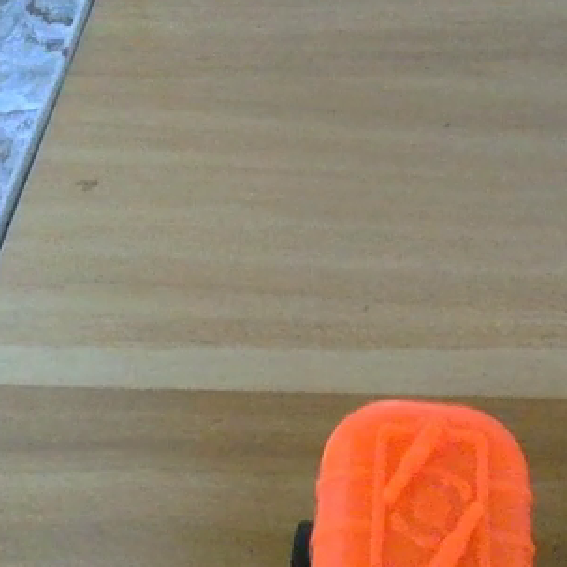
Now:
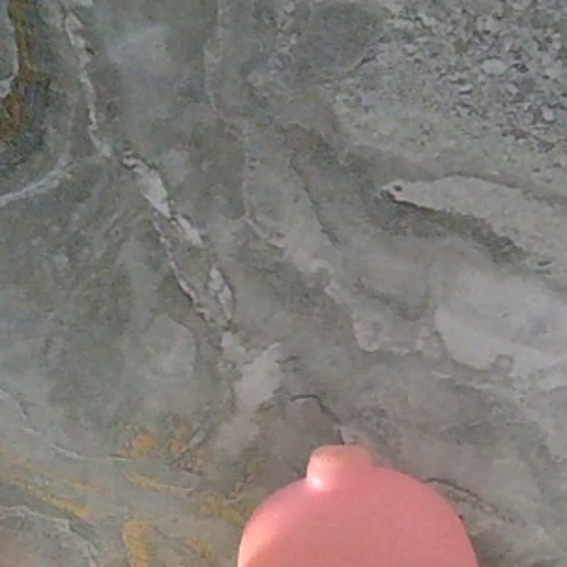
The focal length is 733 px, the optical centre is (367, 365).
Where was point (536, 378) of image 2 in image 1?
out of view
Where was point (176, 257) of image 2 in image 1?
out of view
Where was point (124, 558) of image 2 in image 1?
out of view
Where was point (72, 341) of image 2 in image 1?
out of view
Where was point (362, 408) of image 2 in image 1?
out of view
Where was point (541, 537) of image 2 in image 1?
out of view
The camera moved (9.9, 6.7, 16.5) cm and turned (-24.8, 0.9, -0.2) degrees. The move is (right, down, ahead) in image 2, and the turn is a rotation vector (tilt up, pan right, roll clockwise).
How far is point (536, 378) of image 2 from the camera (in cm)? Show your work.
Match in image 1: out of view, so can't triangulate
Depth ≈ 10.3 cm
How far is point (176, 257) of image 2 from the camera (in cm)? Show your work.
Match in image 1: out of view, so can't triangulate
Depth ≈ 10.6 cm
